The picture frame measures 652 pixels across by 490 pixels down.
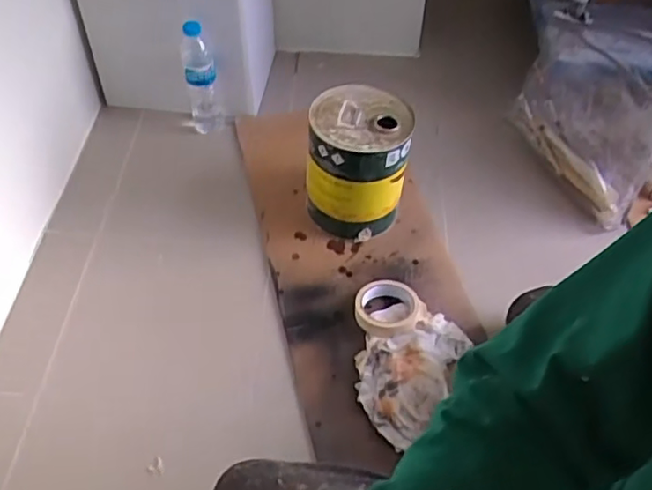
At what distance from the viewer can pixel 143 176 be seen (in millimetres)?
1210

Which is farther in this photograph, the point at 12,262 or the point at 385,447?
the point at 12,262

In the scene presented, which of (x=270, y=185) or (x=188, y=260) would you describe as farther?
(x=270, y=185)

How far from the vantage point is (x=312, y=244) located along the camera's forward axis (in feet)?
3.517

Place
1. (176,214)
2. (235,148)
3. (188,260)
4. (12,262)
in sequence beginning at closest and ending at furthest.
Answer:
(188,260), (176,214), (235,148), (12,262)

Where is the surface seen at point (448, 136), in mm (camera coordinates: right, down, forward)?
(248, -219, 1284)

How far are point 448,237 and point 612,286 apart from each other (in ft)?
2.425

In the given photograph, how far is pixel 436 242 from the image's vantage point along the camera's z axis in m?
1.111

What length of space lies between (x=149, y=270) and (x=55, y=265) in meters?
0.175

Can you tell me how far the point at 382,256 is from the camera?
42.12 inches

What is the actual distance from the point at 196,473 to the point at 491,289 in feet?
1.764

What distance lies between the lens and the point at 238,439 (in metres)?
0.872

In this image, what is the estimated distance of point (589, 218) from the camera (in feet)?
3.798

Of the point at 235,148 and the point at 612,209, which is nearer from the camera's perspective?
the point at 612,209

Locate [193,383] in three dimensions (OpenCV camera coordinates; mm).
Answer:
(-185, 194, 890)

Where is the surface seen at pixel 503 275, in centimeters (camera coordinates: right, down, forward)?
(30.1, 5.2, 108.0)

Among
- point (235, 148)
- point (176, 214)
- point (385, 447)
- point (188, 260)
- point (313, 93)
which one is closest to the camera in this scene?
point (385, 447)

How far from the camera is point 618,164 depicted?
1101 mm

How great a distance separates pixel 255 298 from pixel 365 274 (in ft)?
0.582

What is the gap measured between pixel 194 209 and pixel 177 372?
1.197ft

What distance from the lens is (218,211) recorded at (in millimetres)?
1155

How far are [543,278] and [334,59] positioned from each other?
73.2 cm

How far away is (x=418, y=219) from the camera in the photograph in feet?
3.717
